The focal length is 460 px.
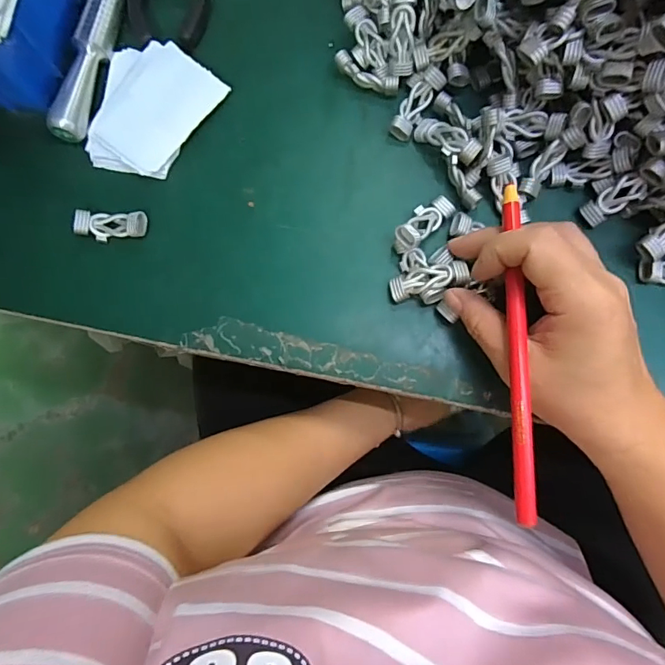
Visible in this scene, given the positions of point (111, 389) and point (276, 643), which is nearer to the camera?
point (276, 643)

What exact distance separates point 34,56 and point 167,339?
0.624ft

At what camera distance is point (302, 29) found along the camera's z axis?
0.307 m

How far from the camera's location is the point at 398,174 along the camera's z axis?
0.296 meters

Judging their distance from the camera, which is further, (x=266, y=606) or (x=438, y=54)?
(x=438, y=54)

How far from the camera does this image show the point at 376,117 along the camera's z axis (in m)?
0.302

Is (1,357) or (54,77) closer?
(54,77)

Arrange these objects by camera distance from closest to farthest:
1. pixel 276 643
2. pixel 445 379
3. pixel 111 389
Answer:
1. pixel 276 643
2. pixel 445 379
3. pixel 111 389

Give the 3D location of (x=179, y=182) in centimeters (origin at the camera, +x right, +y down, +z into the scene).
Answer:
(-10.0, -9.8, 29.6)

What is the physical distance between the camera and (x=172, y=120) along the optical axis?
0.955 feet

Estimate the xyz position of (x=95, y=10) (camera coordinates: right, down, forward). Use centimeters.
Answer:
(-15.3, -20.7, 28.9)

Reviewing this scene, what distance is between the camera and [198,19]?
0.298m

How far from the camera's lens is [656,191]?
266 millimetres

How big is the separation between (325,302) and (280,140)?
11.2 cm

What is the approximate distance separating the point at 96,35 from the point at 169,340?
201mm

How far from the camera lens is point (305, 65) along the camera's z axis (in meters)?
0.303

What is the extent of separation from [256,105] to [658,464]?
0.305 m

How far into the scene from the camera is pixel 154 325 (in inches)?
11.27

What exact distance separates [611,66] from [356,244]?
6.34 inches

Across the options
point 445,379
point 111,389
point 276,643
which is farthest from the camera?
point 111,389

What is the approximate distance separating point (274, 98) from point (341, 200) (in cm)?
8.2

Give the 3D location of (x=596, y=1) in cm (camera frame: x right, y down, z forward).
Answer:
(13.0, -16.4, 22.8)

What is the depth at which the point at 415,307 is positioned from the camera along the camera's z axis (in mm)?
283
